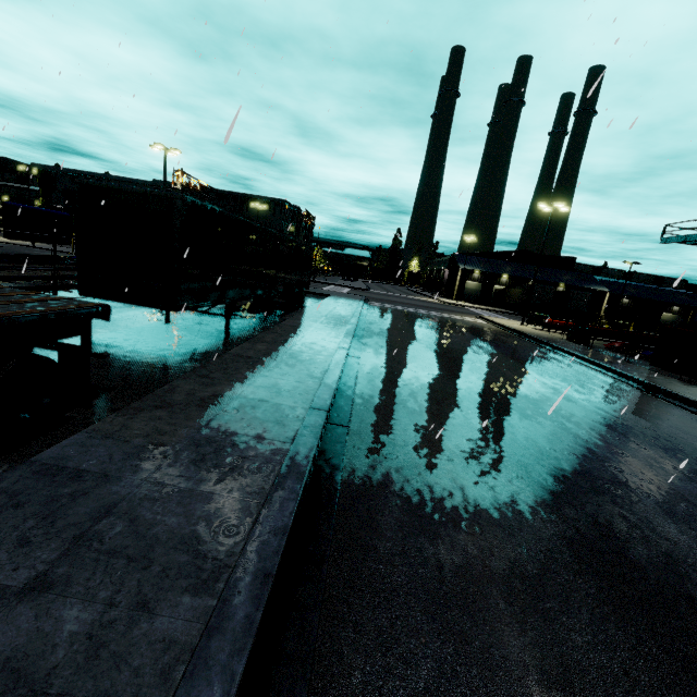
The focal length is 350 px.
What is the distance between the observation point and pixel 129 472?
3672 millimetres

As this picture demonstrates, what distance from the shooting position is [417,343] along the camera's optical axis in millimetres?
15266

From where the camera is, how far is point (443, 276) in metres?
68.1

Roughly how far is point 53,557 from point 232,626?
150cm

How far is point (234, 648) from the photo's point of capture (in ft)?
7.14

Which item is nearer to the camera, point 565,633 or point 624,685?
point 624,685

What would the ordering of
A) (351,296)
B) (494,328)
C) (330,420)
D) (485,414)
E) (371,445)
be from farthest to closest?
(351,296) → (494,328) → (485,414) → (330,420) → (371,445)

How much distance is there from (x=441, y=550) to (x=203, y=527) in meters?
2.39

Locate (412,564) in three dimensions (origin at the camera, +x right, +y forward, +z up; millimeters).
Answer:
(622, 3402, -2111)

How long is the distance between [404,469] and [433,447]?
106 centimetres

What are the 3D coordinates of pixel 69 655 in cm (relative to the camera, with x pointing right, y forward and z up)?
(-163, 203, -179)

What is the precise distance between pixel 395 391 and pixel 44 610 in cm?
697

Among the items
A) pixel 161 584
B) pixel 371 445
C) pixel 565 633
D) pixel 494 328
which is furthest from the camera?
pixel 494 328

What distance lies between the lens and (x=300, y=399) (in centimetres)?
634

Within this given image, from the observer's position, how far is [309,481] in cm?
431

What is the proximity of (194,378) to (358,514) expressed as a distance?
4151 mm

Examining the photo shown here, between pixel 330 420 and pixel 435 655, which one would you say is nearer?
pixel 435 655

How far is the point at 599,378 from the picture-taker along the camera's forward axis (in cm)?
1402

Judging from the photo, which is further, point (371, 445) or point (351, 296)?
point (351, 296)

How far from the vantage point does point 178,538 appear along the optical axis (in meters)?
2.95

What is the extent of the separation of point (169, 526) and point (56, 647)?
1.03m

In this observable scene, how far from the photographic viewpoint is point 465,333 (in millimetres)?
21047

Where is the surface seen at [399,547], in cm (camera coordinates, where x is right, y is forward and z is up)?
(52, 360, -205)
